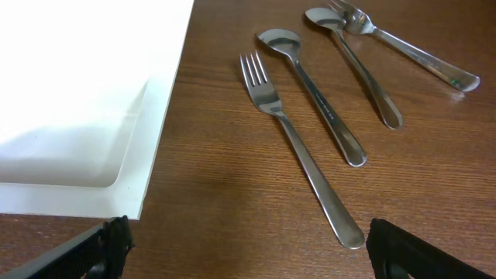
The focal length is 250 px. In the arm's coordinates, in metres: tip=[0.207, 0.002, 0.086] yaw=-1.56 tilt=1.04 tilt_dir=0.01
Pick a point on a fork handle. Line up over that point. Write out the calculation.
Fork handle: at (457, 77)
Going straight down, the gripper lands at: (245, 267)
Gap right in the picture ≈ 0.225 m
Gap up in the picture ≈ 0.180 m
Picture right, in the arm's axes = (cos(yaw), sin(yaw)) = (cos(-1.56), sin(-1.56)) = (0.011, -1.000)
Picture up, in the arm's axes = (-sin(yaw), cos(yaw)) = (1.000, 0.011)
Move = gap right · picture right + gap up · picture up = 0.225 · (0.011, -1.000) + 0.180 · (1.000, 0.011) = (0.182, -0.223) m
Goal = tip + move = (0.207, 0.002) + (0.182, -0.223) = (0.389, -0.221) m
Length of the move = √(0.182² + (-0.223)²) = 0.288 m
Lined up already (within 0.02 m)? 0.288 ≥ 0.02, so no
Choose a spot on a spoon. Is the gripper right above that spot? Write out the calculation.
Spoon: at (283, 41)
Going straight down, the gripper lands at: (245, 267)
Gap right in the picture ≈ 0.043 m
Gap up in the picture ≈ 0.232 m
Picture right, in the arm's axes = (cos(yaw), sin(yaw)) = (cos(-1.56), sin(-1.56)) = (0.011, -1.000)
Picture up, in the arm's axes = (-sin(yaw), cos(yaw)) = (1.000, 0.011)
Move = gap right · picture right + gap up · picture up = 0.043 · (0.011, -1.000) + 0.232 · (1.000, 0.011) = (0.232, -0.040) m
Goal = tip + move = (0.207, 0.002) + (0.232, -0.040) = (0.439, -0.038) m
Length of the move = √(0.232² + (-0.040)²) = 0.235 m
Lined up (within 0.02 m)? 0.235 ≥ 0.02, so no
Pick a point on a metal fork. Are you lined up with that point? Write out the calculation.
Metal fork: at (264, 96)
Going straight down, the gripper lands at: (245, 267)
Gap right in the picture ≈ 0.018 m
Gap up in the picture ≈ 0.150 m
Picture right, in the arm's axes = (cos(yaw), sin(yaw)) = (cos(-1.56), sin(-1.56)) = (0.011, -1.000)
Picture up, in the arm's axes = (-sin(yaw), cos(yaw)) = (1.000, 0.011)
Move = gap right · picture right + gap up · picture up = 0.018 · (0.011, -1.000) + 0.150 · (1.000, 0.011) = (0.150, -0.016) m
Goal = tip + move = (0.207, 0.002) + (0.150, -0.016) = (0.357, -0.014) m
Length of the move = √(0.150² + (-0.016)²) = 0.151 m
Lined up (within 0.02 m)? 0.151 ≥ 0.02, so no
